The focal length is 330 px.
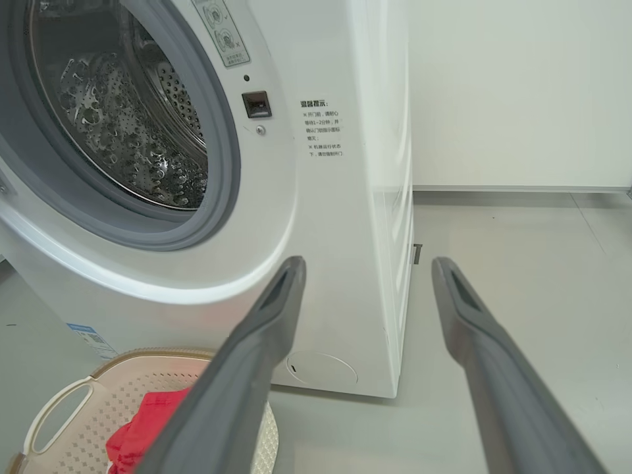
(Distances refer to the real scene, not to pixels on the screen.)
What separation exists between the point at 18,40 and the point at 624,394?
946 millimetres

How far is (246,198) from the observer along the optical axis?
13.95 inches

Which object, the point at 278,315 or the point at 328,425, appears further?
the point at 328,425

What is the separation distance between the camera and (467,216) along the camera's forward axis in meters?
0.91

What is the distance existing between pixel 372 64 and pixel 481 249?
2.162ft

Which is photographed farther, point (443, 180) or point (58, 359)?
point (443, 180)

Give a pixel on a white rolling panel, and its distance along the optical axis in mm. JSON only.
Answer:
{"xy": [526, 93], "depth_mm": 707}

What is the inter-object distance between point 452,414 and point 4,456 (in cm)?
76.2

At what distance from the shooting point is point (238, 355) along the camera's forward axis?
7.5 centimetres

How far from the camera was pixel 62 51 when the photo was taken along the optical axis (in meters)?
0.50

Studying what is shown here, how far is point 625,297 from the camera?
0.57m

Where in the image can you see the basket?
(66, 408)

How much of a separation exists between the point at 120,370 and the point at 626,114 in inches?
44.11

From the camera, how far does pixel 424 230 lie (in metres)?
0.89

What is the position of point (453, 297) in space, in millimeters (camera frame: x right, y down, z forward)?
(42, 18, 95)

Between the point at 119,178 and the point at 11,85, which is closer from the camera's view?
the point at 11,85

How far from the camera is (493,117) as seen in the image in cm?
76.1

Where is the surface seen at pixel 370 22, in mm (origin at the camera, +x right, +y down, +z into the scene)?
(44, -172, 265)

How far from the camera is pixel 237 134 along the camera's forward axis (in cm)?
31.5
